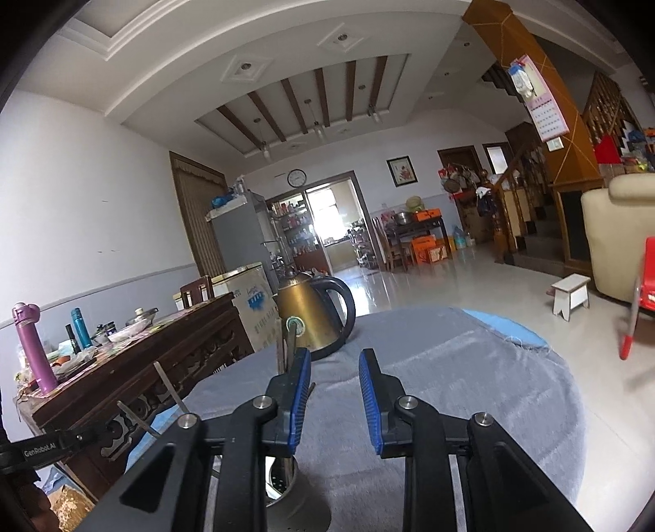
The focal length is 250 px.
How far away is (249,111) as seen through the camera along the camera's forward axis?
8.122 ft

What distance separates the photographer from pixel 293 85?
2.217 meters

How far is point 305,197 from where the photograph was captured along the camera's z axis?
4636mm

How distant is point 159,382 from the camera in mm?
524

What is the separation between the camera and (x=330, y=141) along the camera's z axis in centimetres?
421.5

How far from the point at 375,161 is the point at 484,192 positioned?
2567mm

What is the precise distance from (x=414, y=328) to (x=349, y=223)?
451.2 centimetres

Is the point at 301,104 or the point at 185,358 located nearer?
the point at 185,358

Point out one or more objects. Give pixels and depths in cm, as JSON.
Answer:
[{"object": "metal utensil holder", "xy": [290, 489], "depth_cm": 15.5}]

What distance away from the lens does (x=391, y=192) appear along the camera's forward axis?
4502 mm

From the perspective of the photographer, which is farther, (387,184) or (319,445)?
(387,184)

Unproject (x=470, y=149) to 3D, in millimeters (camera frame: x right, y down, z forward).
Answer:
(2953, -2972, 4175)

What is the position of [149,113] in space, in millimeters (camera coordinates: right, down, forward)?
(-1747, -1677, 1468)

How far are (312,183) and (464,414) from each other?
4821 millimetres

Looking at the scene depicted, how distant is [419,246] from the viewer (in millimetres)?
4072

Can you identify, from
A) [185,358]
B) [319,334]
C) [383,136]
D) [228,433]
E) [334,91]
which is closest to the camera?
[228,433]

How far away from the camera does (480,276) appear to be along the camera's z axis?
2505 millimetres

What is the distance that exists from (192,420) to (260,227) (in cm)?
314.0
